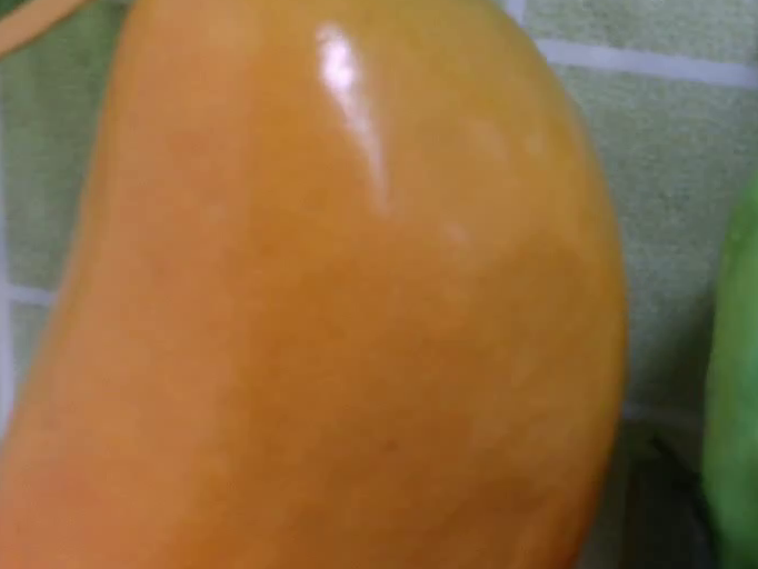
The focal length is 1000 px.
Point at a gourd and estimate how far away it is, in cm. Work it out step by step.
Location: (306, 455)
Endpoints: (66, 269), (612, 434)
Size in the image = √((612 − 66)² + (434 − 269)²) = 570 px
Real size ≈ 6.1 cm
Distance from the camera = focal length × real size ÷ size in the image = 1000 × 6.1 ÷ 570 = 10.7 cm
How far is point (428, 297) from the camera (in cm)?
9.7
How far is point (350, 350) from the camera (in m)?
0.10
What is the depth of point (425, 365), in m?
0.10
